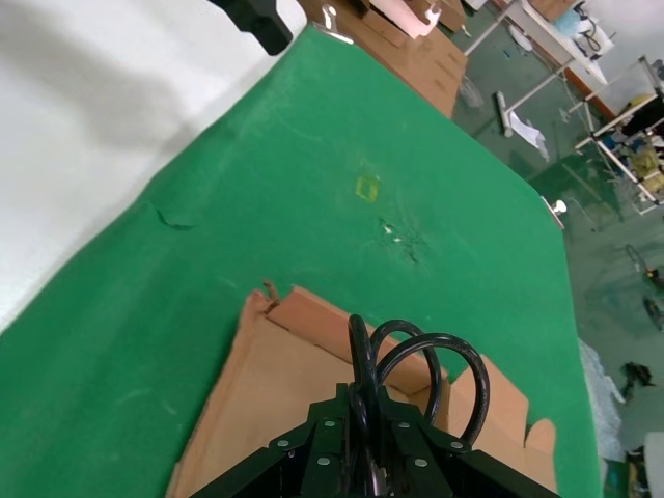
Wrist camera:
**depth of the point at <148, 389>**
The depth is 289mm.

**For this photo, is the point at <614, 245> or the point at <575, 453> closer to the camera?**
The point at <575, 453> is nearer the lens.

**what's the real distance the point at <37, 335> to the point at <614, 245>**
It comes to 4045mm.

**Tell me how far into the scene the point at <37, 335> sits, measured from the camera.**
Maybe 267mm.

